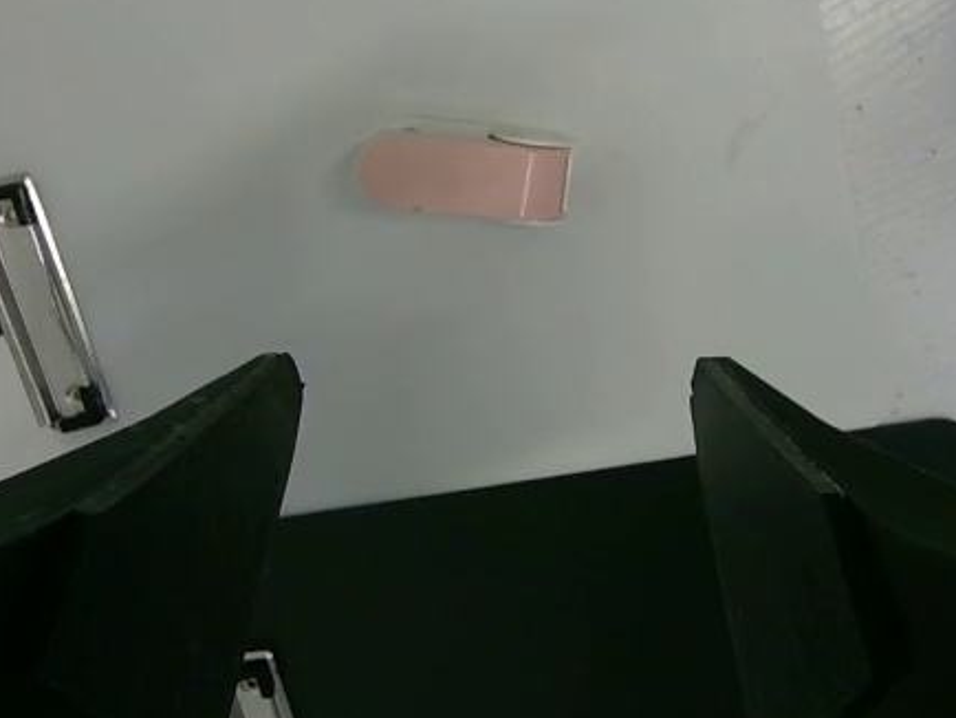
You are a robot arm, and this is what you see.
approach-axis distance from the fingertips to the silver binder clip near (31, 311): 0.111 m
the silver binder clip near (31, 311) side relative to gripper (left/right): Left
